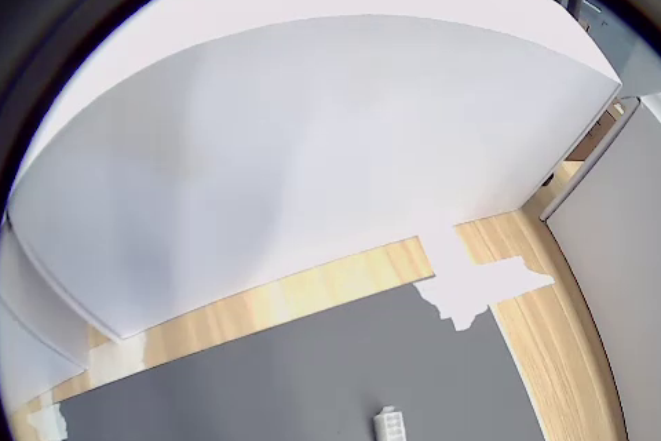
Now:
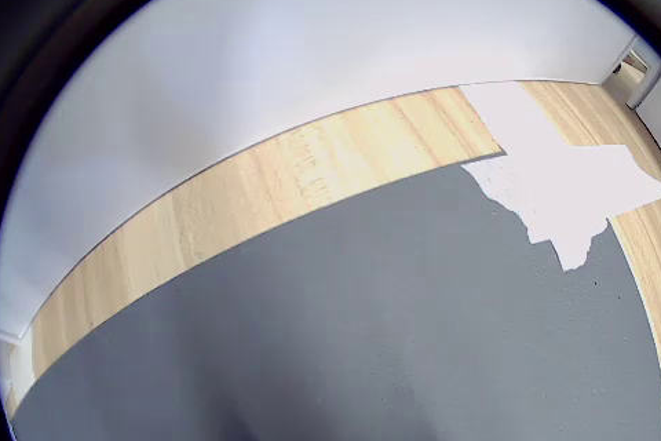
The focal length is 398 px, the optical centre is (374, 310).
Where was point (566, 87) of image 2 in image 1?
[487, 221]
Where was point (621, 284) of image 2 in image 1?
[492, 337]
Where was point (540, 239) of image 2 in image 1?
[446, 317]
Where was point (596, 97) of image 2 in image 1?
[511, 221]
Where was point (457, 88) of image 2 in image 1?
[418, 237]
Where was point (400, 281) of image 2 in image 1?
[383, 333]
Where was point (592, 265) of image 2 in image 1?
[474, 329]
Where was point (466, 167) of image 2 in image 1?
[414, 284]
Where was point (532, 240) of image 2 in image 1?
[441, 318]
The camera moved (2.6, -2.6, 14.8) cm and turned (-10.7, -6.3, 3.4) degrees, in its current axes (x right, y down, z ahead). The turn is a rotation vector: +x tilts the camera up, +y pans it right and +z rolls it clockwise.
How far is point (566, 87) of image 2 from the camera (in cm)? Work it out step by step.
Match in image 1: (487, 221)
Lens distortion: too large to triangulate
Estimated depth ≈ 12.6 cm
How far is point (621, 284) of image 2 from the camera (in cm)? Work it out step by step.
Match in image 1: (492, 337)
Lens distortion: too large to triangulate
Estimated depth ≈ 10.6 cm
